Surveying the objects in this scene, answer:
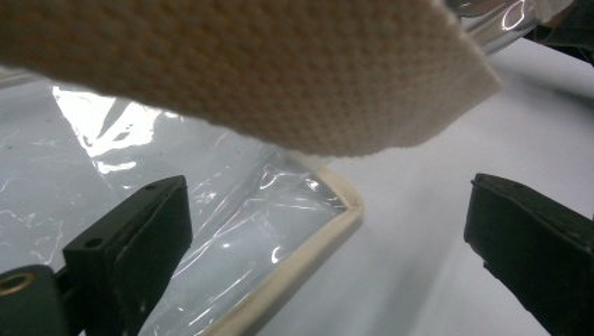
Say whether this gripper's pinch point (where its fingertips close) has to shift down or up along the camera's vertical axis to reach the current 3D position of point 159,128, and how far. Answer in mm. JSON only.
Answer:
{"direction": "up", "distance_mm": 35}

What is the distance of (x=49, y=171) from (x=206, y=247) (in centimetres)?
10.2

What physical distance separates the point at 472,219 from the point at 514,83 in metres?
0.37

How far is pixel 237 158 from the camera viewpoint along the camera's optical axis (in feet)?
0.65

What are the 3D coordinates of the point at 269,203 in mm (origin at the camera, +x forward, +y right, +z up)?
(176, -16, -20)

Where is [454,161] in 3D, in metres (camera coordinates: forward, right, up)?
(0.239, 0.124, 0.005)

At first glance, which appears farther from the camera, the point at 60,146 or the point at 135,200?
the point at 60,146

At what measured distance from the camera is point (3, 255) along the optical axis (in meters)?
0.14

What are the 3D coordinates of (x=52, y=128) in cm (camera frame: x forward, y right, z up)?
(19.2, -15.6, 2.6)

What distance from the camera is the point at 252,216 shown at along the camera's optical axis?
16.9 centimetres

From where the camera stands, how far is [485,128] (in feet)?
0.93

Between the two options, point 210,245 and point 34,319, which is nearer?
point 34,319

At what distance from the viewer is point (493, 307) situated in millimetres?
158

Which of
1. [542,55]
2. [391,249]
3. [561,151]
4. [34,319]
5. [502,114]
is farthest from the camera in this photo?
[542,55]

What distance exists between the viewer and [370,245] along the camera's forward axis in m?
0.17

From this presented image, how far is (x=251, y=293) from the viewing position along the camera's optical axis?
0.13 meters

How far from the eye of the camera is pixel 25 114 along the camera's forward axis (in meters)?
0.20

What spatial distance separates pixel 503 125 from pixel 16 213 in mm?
372

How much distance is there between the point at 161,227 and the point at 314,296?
9.5 cm

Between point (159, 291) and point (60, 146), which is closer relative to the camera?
point (159, 291)

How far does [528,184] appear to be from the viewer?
9.29 inches

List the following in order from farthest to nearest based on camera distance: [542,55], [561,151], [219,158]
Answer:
[542,55]
[561,151]
[219,158]

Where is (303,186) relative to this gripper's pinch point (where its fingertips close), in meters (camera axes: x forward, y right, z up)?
(0.071, -0.006, -0.004)

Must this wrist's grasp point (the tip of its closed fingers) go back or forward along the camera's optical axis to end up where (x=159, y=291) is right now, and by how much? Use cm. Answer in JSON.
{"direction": "back", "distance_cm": 4.1}

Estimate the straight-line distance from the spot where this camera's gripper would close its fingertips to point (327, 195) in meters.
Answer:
0.07

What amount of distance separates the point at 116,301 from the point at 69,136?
0.581 feet

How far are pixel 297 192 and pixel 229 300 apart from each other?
0.07 m
